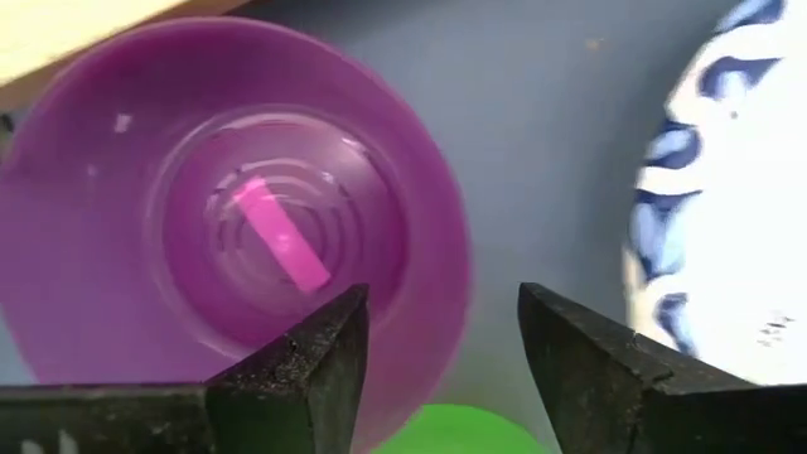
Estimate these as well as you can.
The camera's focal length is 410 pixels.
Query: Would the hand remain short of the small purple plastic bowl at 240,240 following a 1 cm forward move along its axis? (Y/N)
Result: Y
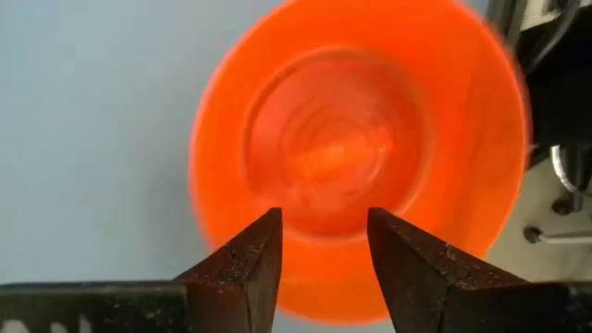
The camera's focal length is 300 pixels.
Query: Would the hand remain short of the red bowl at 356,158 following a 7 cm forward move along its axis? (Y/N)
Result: N
